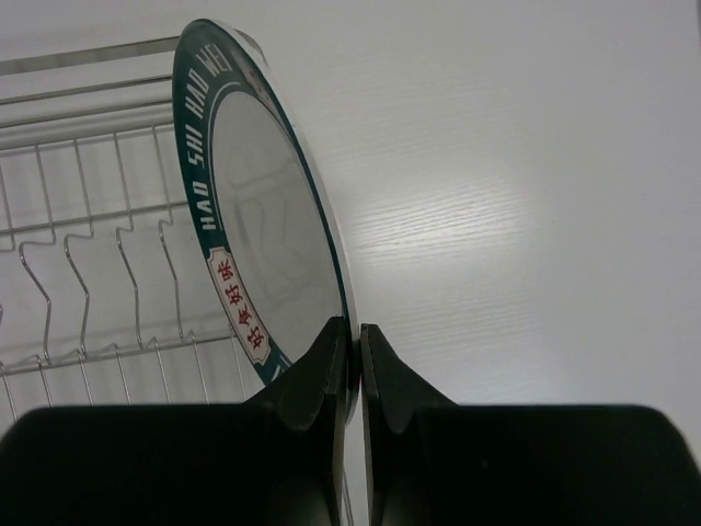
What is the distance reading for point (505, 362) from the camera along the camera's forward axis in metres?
0.377

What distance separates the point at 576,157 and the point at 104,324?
0.423 m

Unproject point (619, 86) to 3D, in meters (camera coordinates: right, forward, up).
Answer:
(0.222, 0.363, 0.155)

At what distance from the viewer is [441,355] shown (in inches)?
14.70

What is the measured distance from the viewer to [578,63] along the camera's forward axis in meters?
0.360

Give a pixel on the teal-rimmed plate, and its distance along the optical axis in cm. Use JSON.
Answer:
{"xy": [263, 247], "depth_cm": 21.2}

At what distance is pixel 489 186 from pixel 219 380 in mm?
282

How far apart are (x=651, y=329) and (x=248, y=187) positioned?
372mm

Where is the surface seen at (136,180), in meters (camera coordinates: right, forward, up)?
(-0.181, 0.349, 0.072)

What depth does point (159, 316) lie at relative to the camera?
0.359 meters

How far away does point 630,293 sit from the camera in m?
0.378

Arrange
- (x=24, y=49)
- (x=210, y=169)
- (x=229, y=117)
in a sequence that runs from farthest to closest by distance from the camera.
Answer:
(x=24, y=49), (x=210, y=169), (x=229, y=117)

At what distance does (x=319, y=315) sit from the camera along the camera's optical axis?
189 mm

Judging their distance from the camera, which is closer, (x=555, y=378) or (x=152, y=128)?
(x=152, y=128)

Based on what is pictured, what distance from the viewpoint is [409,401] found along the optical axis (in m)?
0.080

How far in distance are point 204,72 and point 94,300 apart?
0.254 m

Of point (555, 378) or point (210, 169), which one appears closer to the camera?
point (210, 169)

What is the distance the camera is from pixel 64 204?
1.141 feet
